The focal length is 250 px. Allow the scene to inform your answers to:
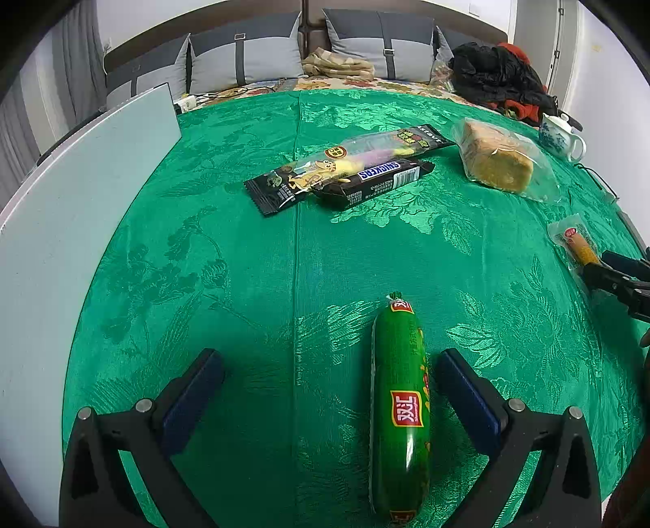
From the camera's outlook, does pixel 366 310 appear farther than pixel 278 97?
No

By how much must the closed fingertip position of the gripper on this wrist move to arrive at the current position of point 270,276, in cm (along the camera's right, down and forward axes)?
(-3.2, -3.6, 0.9)

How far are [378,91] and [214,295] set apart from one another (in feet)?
1.74

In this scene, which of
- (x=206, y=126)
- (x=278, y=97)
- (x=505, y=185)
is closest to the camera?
(x=505, y=185)

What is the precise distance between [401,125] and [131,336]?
1.220 ft

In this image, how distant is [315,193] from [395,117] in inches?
9.65

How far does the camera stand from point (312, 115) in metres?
0.30

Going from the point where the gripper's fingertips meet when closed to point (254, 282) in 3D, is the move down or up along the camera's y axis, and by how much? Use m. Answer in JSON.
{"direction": "up", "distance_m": 0.033}

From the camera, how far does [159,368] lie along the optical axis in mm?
106

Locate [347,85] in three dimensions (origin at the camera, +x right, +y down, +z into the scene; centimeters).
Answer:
(7.3, -73.9, 74.4)

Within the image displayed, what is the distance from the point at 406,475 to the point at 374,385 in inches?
1.56

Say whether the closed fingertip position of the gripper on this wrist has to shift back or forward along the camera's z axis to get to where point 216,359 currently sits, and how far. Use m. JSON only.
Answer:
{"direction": "back", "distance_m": 0.029}

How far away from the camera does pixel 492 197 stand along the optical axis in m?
0.19

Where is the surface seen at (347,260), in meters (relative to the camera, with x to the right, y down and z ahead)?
(0.011, -0.011, 0.146)

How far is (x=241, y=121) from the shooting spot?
0.30 m

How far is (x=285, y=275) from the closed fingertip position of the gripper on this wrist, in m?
0.04

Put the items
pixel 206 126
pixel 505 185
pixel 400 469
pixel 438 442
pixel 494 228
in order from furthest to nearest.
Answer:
1. pixel 206 126
2. pixel 505 185
3. pixel 494 228
4. pixel 438 442
5. pixel 400 469

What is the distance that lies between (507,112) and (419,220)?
3.815 ft

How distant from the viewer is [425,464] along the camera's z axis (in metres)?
0.06

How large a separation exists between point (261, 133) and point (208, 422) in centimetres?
30.4

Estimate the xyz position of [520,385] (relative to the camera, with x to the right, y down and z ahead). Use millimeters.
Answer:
(104, 58, 97)

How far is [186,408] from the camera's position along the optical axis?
0.07 meters

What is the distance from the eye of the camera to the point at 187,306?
0.13m

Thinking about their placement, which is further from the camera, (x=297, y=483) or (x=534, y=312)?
(x=534, y=312)

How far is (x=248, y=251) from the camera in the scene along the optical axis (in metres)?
0.15

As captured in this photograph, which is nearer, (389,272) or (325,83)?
(389,272)

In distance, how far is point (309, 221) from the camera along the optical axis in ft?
0.54
